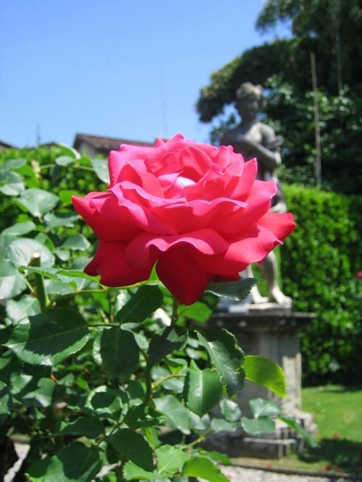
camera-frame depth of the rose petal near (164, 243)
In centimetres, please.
It's about 44.9 cm away.
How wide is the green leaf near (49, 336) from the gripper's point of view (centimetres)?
roughly 2.9 cm
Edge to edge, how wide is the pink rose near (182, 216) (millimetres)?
That'd be about 107 mm.
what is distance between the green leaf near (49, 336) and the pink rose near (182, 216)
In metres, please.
Straight line: 0.105 m.
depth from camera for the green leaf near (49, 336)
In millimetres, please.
The camera is 488 mm from the green leaf near (49, 336).
